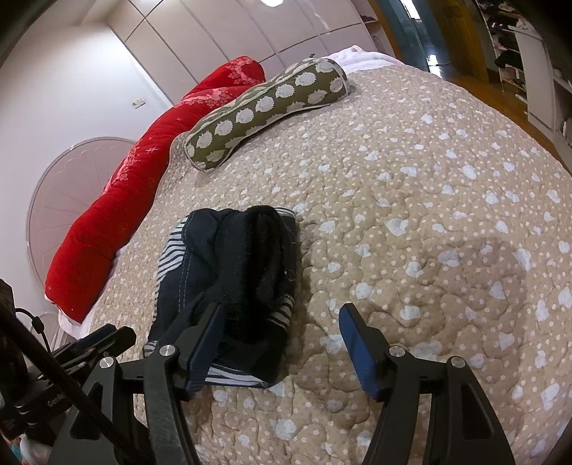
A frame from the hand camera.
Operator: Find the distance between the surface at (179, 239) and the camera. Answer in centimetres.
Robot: 18.7
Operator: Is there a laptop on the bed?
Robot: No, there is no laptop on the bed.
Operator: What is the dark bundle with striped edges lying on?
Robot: The floral bedspread
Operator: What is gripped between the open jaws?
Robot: Nothing
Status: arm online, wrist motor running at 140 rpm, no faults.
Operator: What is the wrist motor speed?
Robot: The wrist motor is running at 140 rpm.
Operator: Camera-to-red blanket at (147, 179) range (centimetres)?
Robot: 57.3
